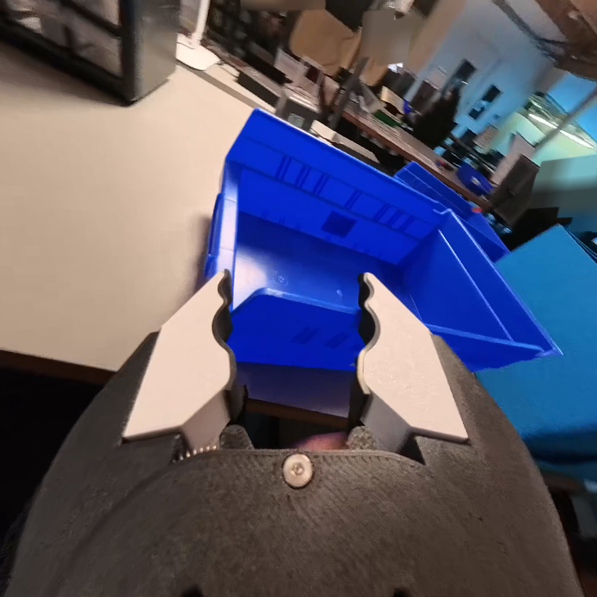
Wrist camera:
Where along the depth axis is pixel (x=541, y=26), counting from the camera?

195.2 inches

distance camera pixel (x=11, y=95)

9.4 inches

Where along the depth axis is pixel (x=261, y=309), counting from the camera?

5.1 inches

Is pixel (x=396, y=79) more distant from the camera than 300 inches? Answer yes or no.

no

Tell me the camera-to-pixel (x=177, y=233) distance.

9.3 inches

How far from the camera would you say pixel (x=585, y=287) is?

16.2 inches

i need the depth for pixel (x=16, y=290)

6.0 inches

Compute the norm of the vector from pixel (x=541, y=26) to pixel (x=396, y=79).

192.0 inches

